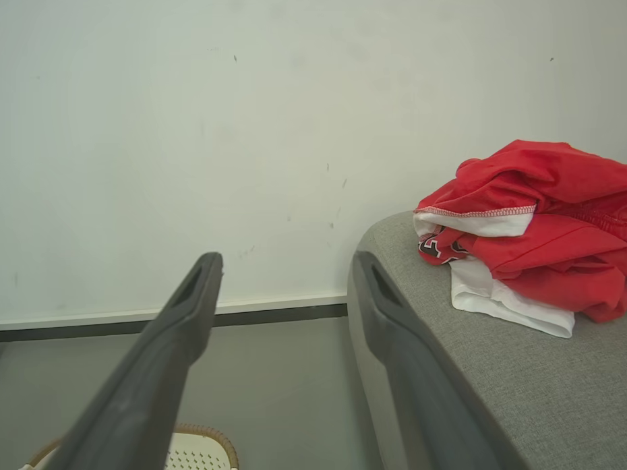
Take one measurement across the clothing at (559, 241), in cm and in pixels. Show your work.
Real size ≈ 12.7 cm
Opposite edges: (539, 300), (589, 154)
Size in pixels = √((589 − 539)² + (300 − 154)²) = 154 px
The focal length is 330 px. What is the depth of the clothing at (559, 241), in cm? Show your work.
Distance from the camera = focal length × real size / size in pixels = 330 × 12.7 / 154 = 27.2 cm
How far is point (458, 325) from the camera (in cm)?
31.1
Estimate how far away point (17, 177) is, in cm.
63.6
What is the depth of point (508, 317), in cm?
29.3
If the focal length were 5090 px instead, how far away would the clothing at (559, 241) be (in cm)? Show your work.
Distance from the camera = focal length × real size / size in pixels = 5090 × 12.7 / 154 = 419.8 cm
